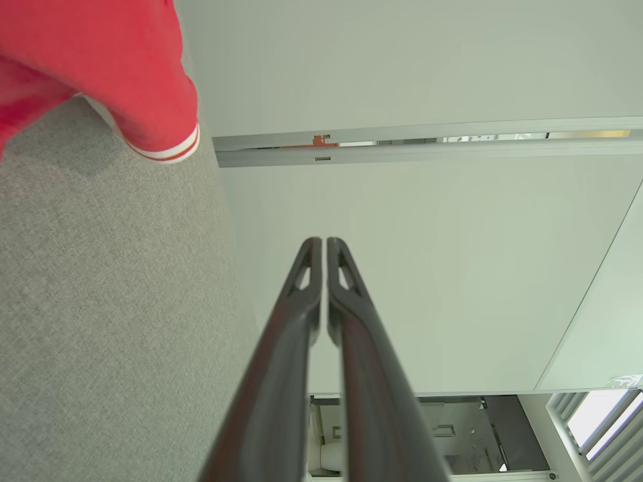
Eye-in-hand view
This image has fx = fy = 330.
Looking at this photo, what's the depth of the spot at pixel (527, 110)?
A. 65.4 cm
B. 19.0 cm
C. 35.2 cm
A

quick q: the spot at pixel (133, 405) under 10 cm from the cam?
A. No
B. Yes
A

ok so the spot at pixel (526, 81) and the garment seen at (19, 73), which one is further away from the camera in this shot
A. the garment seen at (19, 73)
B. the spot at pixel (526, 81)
B

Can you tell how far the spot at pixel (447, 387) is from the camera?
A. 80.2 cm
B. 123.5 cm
B

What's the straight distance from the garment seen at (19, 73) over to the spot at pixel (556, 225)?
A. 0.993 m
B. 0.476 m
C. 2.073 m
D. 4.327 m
A

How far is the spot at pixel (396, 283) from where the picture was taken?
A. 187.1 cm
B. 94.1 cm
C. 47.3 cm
B

